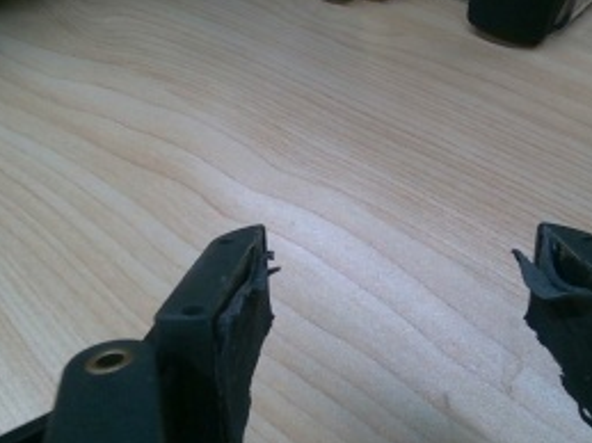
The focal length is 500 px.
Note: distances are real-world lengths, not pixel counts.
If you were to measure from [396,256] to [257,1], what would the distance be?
0.177 m

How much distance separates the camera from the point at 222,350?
0.072m

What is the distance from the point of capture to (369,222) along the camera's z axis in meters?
0.167

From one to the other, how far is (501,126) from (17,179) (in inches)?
7.40

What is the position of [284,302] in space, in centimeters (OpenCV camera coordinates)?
(-0.3, 2.5, 15.3)

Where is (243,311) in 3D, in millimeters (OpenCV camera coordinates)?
(-8, 14, 81)

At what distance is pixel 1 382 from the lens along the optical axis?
0.496ft

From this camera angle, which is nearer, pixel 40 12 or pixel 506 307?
pixel 506 307

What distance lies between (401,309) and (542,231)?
61 millimetres

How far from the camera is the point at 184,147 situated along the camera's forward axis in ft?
0.666

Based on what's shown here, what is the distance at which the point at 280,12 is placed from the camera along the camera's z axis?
257 mm

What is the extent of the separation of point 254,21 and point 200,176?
4.19 inches

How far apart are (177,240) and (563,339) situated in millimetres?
127

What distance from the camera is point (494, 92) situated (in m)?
0.199

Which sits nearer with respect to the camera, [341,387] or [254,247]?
[254,247]

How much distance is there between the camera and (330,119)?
7.93 inches

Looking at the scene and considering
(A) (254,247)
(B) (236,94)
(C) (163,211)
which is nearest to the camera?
(A) (254,247)

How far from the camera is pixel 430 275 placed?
151 mm

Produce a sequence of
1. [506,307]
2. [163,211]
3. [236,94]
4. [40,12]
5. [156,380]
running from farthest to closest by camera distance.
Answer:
[40,12]
[236,94]
[163,211]
[506,307]
[156,380]

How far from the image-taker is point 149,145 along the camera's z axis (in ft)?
0.677

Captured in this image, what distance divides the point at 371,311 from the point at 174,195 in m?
0.086

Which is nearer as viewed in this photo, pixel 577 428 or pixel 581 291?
pixel 581 291

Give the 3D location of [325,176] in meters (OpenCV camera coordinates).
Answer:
(0.011, -0.016, 0.182)
